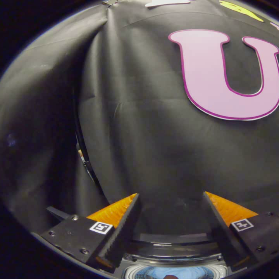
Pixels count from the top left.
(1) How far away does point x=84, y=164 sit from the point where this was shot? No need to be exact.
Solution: 34 cm
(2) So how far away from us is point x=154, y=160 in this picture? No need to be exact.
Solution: 33 cm
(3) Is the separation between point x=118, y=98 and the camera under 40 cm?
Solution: yep
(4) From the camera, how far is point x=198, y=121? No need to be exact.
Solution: 27 cm
